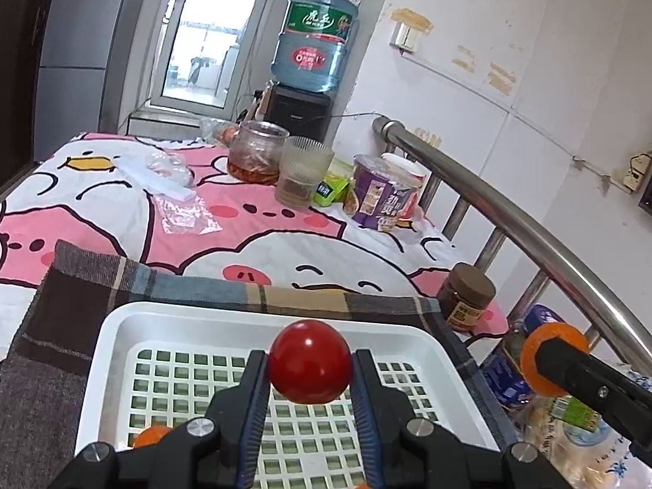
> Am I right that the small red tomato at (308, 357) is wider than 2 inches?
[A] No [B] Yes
A
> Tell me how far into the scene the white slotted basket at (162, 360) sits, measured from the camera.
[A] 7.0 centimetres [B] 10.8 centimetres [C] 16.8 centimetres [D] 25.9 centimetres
D
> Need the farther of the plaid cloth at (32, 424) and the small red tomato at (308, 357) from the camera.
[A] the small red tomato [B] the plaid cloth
B
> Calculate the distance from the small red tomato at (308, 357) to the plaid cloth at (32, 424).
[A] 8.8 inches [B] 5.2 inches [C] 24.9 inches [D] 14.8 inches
A
